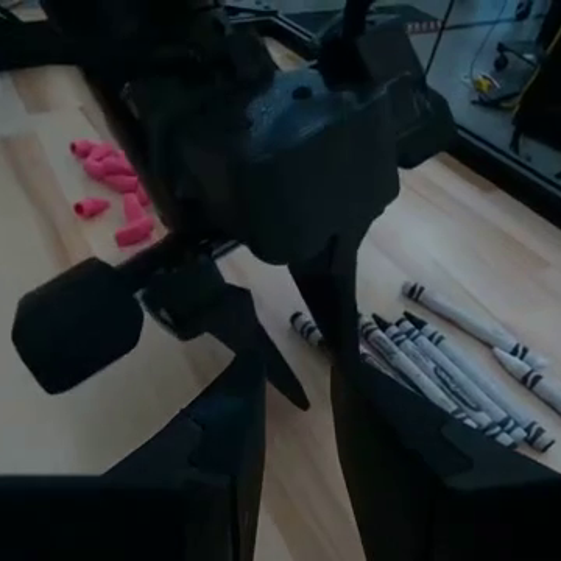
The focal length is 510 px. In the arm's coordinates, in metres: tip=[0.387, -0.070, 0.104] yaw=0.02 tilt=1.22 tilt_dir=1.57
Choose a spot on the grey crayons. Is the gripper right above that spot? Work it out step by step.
Grey crayons: at (444, 366)
Going straight down, the gripper lands: below the picture
Gap right in the picture ≈ 0.086 m
Gap up in the picture ≈ 0.089 m
Picture right, in the arm's axes = (cos(yaw), sin(yaw)) = (cos(0.02), sin(0.02)) = (1.000, 0.020)
Picture up, in the arm's axes = (-sin(yaw), cos(yaw)) = (-0.020, 1.000)
Move = gap right · picture right + gap up · picture up = 0.086 · (1.000, 0.020) + 0.089 · (-0.020, 1.000) = (0.084, 0.091) m
New position = tip + move = (0.387, -0.070) + (0.084, 0.091) = (0.471, 0.021) m
Length of the move = √(0.084² + 0.091²) = 0.124 m
Lined up (within 0.02 m)? 0.124 ≥ 0.02, so no
